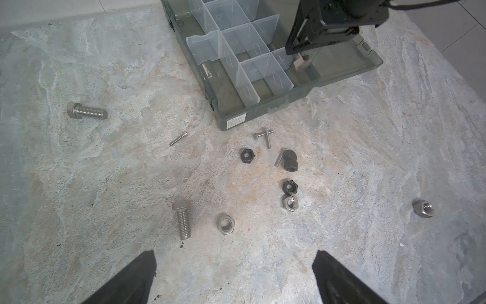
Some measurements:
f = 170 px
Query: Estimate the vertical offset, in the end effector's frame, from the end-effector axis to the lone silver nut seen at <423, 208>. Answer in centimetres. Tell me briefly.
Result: Go 10.4 cm down.
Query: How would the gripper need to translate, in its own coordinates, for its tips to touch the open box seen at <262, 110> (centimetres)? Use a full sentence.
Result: The move is 4.8 cm right, 2.9 cm up and 22.7 cm forward.
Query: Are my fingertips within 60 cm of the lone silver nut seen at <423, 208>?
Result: Yes
